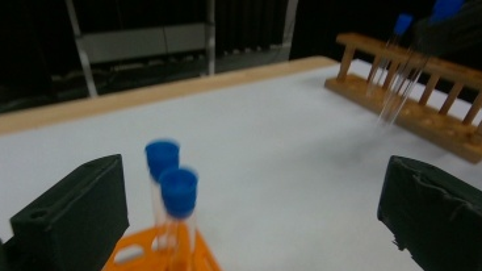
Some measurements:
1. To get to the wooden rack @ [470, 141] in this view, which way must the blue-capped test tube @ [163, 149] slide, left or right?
right
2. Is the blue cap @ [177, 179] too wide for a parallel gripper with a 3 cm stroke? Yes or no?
no
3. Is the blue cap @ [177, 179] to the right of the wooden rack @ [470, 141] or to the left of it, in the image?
left
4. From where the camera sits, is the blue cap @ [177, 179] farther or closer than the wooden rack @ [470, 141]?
closer
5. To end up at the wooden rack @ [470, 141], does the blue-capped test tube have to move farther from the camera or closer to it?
farther
